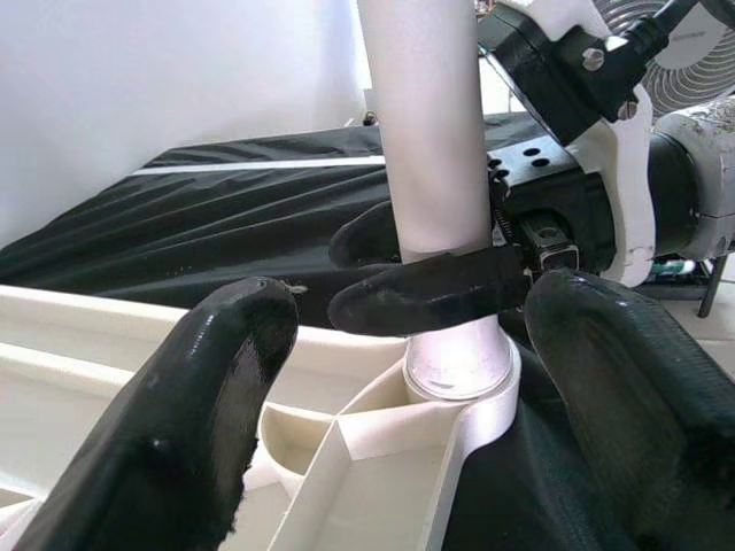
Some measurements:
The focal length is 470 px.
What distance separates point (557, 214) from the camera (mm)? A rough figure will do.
150 millimeters.

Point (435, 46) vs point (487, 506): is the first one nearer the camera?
Yes.

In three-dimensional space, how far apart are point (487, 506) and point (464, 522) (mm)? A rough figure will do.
13 millimeters.

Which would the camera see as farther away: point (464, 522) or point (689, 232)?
Point (464, 522).

